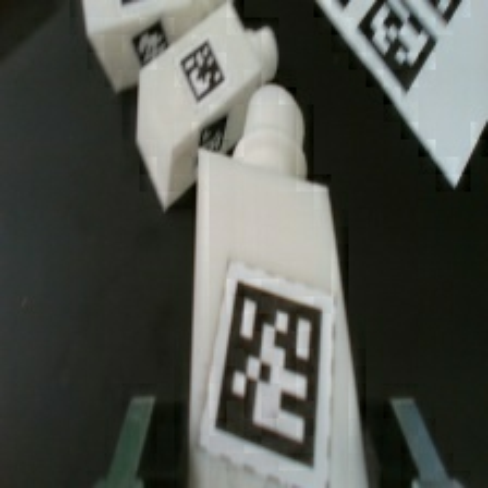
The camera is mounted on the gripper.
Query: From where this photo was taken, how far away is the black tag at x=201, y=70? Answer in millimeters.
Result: It's roughly 201 mm from the lens.
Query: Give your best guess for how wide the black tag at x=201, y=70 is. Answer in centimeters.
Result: 1.8 cm or so.
